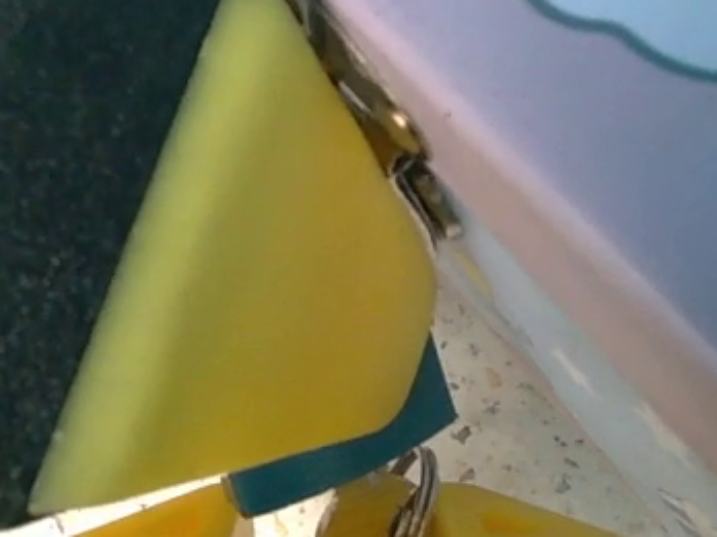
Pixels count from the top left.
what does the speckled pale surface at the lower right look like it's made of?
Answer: It looks like terrazzo or a similar speckled stone.
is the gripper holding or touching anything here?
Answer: I can't tell for sure, since it's not clear which parts in this close-up belong to the gripper.
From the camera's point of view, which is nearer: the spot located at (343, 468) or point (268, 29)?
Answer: point (268, 29)
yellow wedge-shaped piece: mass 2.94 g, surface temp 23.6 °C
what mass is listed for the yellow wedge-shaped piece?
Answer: The listed mass is 2.94 g.
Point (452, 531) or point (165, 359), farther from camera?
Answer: point (452, 531)
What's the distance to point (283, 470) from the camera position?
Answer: around 7.2 centimetres
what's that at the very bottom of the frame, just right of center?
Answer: It looks like a metal ring, possibly a split key ring, seen edge-on.
